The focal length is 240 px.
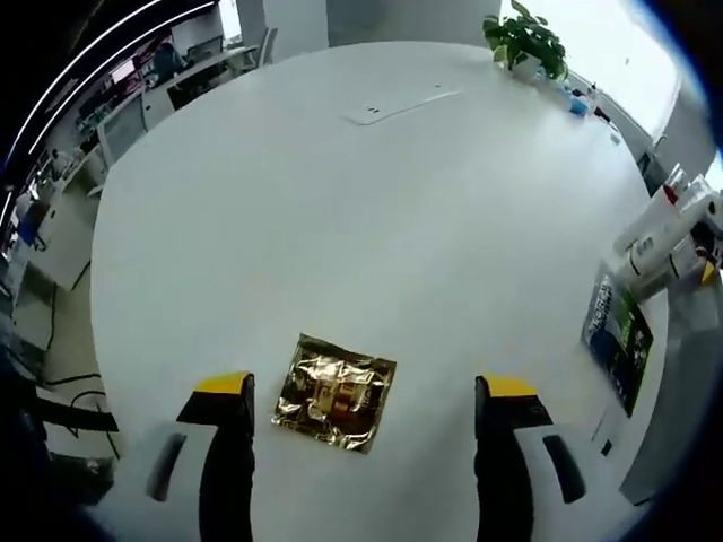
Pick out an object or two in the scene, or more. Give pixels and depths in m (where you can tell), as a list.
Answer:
- gold foil sachet [334,392]: 0.137 m
- potted plant [522,40]

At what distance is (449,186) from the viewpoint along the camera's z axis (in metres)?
0.217

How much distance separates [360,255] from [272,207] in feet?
0.326

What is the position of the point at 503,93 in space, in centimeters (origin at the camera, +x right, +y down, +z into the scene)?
(33.7, -43.6, 39.1)

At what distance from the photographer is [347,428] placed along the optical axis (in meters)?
0.126

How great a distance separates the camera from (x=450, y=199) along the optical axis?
0.686ft

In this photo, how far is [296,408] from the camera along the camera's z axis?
0.432ft

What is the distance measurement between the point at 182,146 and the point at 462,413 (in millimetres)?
532

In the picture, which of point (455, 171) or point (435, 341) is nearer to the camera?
point (435, 341)

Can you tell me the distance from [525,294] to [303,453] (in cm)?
20.6

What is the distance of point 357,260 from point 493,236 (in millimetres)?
122

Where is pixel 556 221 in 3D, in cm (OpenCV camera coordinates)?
(21.4, -5.5, 20.2)

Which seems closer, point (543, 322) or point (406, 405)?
point (406, 405)

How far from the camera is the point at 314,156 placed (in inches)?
9.44

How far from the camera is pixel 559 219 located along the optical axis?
20.4cm

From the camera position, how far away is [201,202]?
216 mm

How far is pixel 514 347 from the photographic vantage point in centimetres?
14.8

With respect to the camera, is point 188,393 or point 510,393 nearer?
point 510,393
